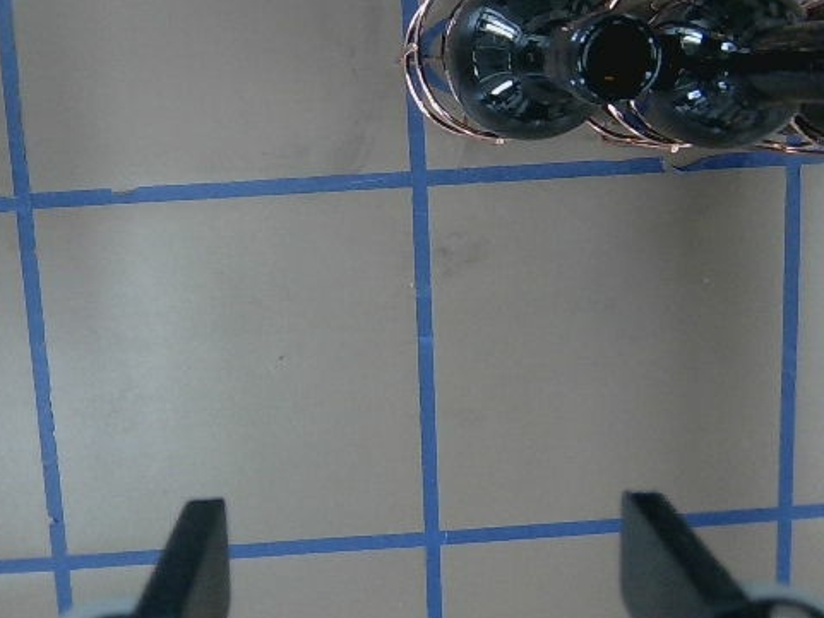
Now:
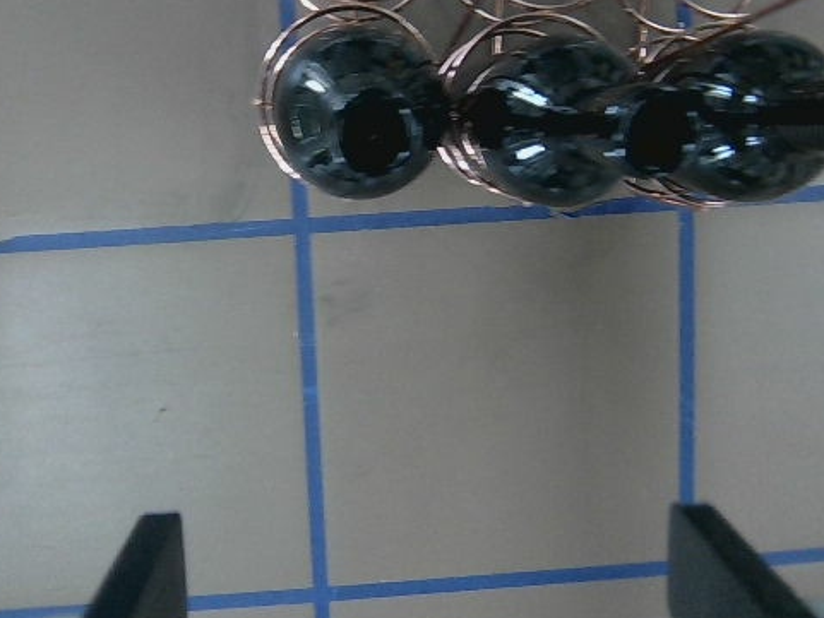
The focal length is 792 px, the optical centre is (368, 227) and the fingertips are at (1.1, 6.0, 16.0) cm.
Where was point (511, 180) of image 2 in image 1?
[674, 121]
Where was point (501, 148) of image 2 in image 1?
[672, 89]
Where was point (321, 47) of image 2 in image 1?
out of view
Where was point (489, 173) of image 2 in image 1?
[652, 115]
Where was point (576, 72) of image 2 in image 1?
[752, 13]
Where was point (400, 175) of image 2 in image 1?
[572, 117]
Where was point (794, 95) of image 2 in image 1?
out of view
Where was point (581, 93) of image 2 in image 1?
[758, 33]
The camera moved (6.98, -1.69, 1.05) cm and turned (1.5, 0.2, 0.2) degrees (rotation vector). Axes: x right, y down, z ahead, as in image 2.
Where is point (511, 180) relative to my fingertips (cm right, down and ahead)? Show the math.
In image 1: (674, 121)
Lens distortion: small
With the camera's turn undone = (674, 121) rotated by (-1.5, -0.2, -0.2) degrees = (670, 141)
Parallax in x = 670 − 511 = 159 px
Pixels from centre = 670 − 368 = 302 px
Depth = (focal length × move right − pixels from centre × move ahead) / parallax = (792 × 6.98 − 302 × 1.05) / 159 = (5528.16 − 317.1) / 159 = 5211.06 / 159 = 32.8 cm
Right of the camera = (x − centre x) × depth / focal length = (511 − 368) × 32.8 / 792 = 5.9 cm
Down from the camera = (y − centre y) × depth / focal length = (180 − 227) × 32.8 / 792 = -1.9 cm
Offset = (right, down, depth) − fingertips = (5.9, -1.9, 32.8) − (1.1, 6.0, 16.0) = (4.8, -7.9, 16.8) cm
Would closing now pinch that exact spot? no
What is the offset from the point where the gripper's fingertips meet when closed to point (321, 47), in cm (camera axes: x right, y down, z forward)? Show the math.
In image 1: out of view, so can't triangulate
Depth ≈ 31.2 cm
Right of the camera = (x − centre x) × depth / focal length = (321 − 368) × 31.2 / 792 = -1.9 cm
Down from the camera = (y − centre y) × depth / focal length = (47 − 227) × 31.2 / 792 = -7.1 cm
Offset = (right, down, depth) − fingertips = (-1.9, -7.1, 31.2) − (1.1, 6.0, 16.0) = (-3.0, -13.1, 15.2) cm
Would closing now pinch that exact spot? no
